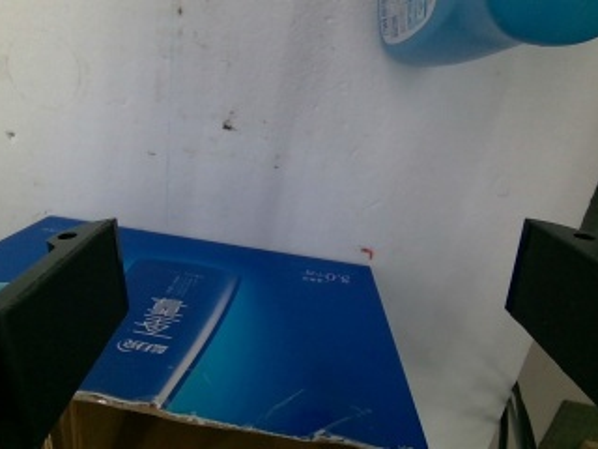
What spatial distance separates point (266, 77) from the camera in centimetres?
26.2

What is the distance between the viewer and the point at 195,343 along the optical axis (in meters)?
0.19

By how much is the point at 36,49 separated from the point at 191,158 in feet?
0.40

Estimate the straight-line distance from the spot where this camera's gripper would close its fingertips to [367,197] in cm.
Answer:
18.2

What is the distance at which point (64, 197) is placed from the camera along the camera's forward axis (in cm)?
29.0

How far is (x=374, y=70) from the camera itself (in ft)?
0.85

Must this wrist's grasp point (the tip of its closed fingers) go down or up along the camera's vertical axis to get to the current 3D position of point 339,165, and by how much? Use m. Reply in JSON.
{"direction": "up", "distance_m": 0.048}

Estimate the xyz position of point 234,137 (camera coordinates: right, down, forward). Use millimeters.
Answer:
(-44, -59, 275)

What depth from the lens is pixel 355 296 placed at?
258mm

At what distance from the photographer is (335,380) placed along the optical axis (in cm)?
18.4

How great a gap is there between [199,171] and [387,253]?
149 millimetres

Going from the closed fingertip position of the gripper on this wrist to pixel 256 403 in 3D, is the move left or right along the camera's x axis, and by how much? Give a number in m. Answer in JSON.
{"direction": "left", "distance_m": 0.021}

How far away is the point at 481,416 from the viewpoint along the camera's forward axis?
352mm

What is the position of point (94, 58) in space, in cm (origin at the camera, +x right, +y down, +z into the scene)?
(-13.4, -10.8, 25.8)

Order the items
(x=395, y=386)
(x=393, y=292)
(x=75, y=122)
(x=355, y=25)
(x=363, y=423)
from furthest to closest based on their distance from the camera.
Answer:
(x=393, y=292)
(x=75, y=122)
(x=355, y=25)
(x=395, y=386)
(x=363, y=423)

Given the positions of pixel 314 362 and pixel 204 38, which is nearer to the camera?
pixel 314 362

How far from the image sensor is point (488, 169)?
0.924 feet

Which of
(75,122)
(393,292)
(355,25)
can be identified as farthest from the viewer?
(393,292)

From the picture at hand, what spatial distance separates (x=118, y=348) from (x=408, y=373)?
244 mm

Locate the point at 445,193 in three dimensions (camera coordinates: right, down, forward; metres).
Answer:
(0.102, -0.022, 0.287)

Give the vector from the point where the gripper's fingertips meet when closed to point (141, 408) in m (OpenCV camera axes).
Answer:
(-0.065, 0.063, 0.038)

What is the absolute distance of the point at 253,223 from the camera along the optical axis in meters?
0.30

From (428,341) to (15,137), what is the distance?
0.34m

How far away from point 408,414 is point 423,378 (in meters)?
0.18

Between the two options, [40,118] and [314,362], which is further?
[40,118]

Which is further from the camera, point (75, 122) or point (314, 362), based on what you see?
point (75, 122)

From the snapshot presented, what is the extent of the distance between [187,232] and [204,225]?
0.01 metres
